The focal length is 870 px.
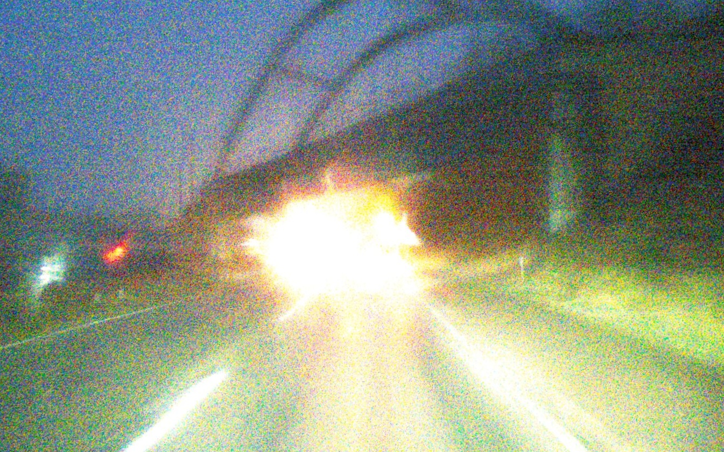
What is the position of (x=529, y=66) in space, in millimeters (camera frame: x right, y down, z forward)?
(5750, -5215, 29850)

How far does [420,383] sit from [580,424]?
2.55 metres

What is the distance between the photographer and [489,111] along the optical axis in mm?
34085

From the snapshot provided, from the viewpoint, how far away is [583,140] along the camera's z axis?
94.2ft

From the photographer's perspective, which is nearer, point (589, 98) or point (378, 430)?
point (378, 430)

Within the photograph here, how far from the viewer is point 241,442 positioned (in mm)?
6807

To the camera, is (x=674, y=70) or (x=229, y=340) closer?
(x=229, y=340)

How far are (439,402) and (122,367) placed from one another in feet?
15.3

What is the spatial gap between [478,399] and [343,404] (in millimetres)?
1434

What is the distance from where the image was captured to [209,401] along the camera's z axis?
8.84 metres

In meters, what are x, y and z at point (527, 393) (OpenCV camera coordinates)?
(1.76, 1.70, 9.19)

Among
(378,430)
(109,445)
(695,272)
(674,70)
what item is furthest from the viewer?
(674,70)

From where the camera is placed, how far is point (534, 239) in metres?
42.9

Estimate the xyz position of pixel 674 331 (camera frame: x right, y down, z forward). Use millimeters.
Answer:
(4781, 1543, 13125)

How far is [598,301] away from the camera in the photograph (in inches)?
732

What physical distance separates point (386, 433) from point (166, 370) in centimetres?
453

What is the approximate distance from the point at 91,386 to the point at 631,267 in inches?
464

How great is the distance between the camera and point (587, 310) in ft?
59.0

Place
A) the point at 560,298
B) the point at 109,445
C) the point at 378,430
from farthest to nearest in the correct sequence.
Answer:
1. the point at 560,298
2. the point at 378,430
3. the point at 109,445

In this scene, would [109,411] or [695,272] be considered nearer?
[109,411]

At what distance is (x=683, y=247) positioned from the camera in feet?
49.6

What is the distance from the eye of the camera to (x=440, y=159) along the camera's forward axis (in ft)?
164

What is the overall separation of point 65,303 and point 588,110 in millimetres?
18059
